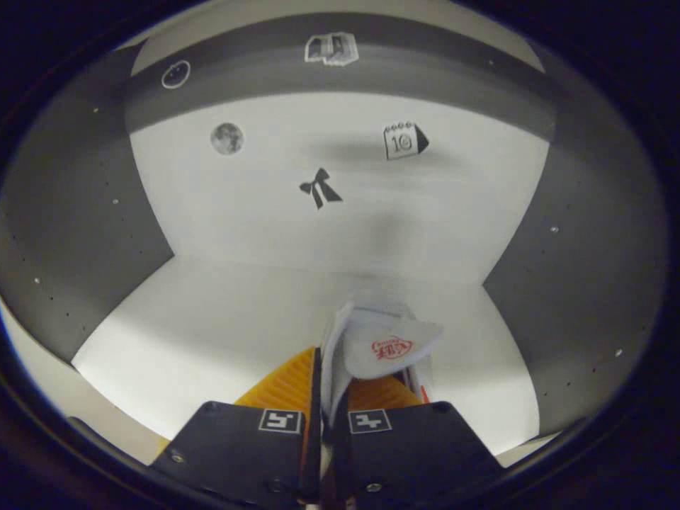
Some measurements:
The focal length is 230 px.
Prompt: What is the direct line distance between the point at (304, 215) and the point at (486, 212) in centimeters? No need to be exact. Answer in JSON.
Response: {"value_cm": 20}

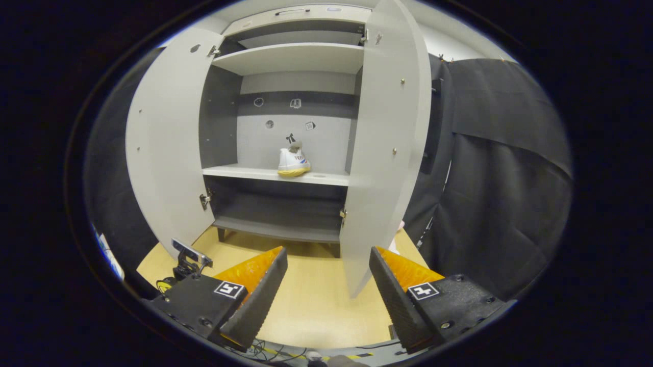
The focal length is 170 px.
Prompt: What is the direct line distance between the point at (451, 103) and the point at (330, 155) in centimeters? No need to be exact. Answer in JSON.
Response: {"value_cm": 99}

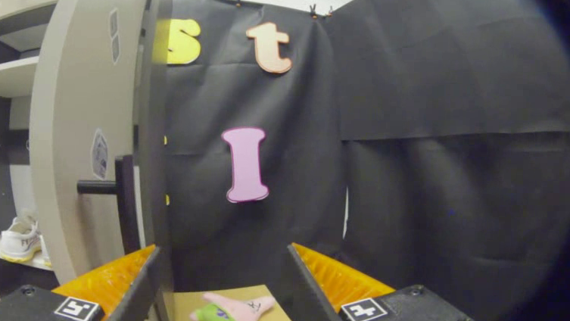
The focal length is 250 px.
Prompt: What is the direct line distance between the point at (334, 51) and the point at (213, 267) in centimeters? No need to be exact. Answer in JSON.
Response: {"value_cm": 123}

